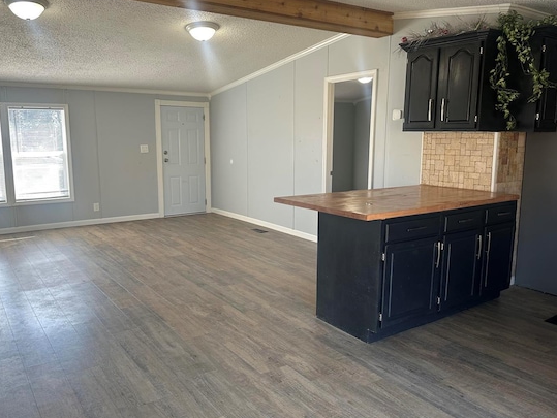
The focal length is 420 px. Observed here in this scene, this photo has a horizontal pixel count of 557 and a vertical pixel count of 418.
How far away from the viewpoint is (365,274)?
2.85m

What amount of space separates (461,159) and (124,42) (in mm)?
3617

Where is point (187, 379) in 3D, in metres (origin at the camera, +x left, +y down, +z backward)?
(0.53, 0.99, -2.43)

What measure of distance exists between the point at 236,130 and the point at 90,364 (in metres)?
5.05

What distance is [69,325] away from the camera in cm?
310

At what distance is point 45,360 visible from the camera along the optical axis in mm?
2610

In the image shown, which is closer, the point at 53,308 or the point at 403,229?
the point at 403,229

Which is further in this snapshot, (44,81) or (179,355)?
(44,81)

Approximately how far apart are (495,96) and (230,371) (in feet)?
9.54

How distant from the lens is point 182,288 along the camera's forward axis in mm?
3902

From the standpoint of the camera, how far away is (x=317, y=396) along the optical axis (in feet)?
7.51

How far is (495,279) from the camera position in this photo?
357 cm

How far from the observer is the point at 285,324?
10.4 feet

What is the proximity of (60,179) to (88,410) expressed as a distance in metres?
5.30

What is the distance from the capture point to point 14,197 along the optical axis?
6173mm

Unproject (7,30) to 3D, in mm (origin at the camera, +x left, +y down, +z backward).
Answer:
(2521, -1664, -3757)

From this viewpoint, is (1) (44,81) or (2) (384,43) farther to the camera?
(1) (44,81)

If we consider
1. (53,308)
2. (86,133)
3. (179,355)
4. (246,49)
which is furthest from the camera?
(86,133)

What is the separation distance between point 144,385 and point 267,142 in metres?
4.50

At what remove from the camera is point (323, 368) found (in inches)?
101

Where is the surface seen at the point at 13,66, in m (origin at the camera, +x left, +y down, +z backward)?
(3.29, -1.77, -5.03)

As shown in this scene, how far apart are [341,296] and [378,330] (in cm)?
35

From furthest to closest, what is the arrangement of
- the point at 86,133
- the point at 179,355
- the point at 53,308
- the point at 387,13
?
the point at 86,133 → the point at 387,13 → the point at 53,308 → the point at 179,355
